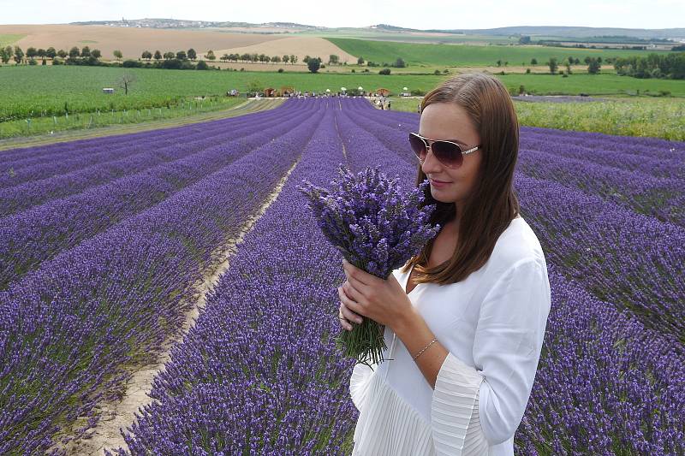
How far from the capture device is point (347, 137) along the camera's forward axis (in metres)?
14.1

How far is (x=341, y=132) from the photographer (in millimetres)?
16469

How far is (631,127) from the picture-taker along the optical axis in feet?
44.7

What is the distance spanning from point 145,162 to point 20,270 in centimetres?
530

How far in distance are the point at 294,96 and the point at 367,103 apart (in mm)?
11404

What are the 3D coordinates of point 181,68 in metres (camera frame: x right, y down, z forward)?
(-21.05, -20.77, 64.00)

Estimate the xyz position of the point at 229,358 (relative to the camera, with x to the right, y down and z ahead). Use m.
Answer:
(-0.48, 0.56, 2.09)

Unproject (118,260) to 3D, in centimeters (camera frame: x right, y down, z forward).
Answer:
(-158, 23, 347)

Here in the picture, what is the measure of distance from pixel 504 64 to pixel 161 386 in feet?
278

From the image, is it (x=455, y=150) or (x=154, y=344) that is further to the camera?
(x=154, y=344)

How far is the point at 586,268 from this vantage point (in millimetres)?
3934

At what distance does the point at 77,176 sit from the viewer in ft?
23.8

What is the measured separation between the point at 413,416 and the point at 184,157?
30.2ft

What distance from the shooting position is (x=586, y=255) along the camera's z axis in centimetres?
404

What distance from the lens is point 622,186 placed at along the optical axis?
18.5ft

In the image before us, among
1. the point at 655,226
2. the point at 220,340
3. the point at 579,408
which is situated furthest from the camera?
the point at 655,226

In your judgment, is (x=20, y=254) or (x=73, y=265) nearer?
(x=73, y=265)

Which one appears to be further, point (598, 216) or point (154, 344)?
point (598, 216)

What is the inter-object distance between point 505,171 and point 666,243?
3.24 metres

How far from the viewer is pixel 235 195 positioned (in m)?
6.29

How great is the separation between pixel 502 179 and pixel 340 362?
132 centimetres

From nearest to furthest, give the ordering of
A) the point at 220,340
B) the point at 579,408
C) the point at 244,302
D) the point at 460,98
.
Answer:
the point at 460,98 → the point at 579,408 → the point at 220,340 → the point at 244,302

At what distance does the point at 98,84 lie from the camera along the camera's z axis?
43719mm
